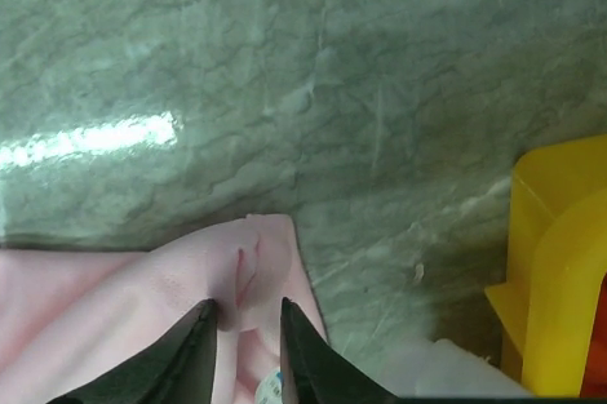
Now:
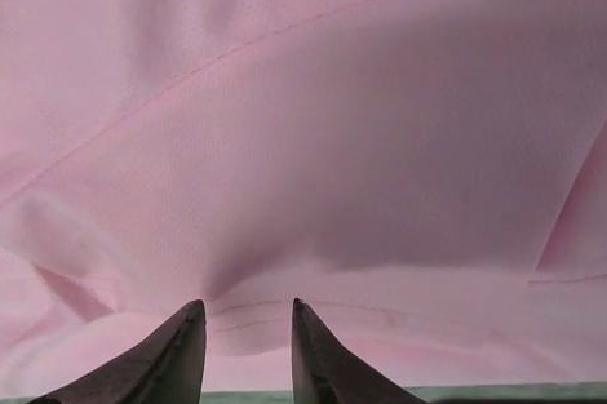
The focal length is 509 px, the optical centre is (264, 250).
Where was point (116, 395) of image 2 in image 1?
on the gripper
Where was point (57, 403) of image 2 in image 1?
on the gripper
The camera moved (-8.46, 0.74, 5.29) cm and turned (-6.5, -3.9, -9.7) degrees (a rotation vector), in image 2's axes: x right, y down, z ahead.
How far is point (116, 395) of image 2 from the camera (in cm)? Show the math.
Match in image 1: it moves with the camera, so can't triangulate
Estimated depth ≈ 8.1 cm
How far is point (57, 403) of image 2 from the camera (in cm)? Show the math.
Match in image 1: it moves with the camera, so can't triangulate
Estimated depth ≈ 7.7 cm
